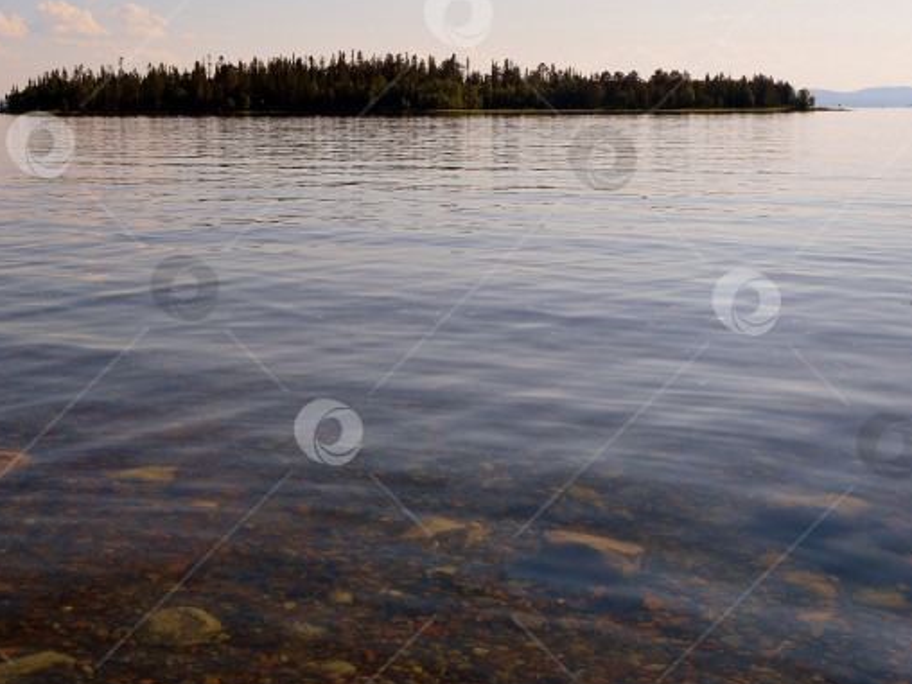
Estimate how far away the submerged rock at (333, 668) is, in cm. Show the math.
Edges: (315, 668), (356, 668)
True size ≈ 25.2 cm
Apparent size = 356 − 315 = 41 px
Focal length ≈ 980 px
Distance from the camera = focal length × true size ÷ apparent size = 980 × 25.2 ÷ 41 = 602.3 cm
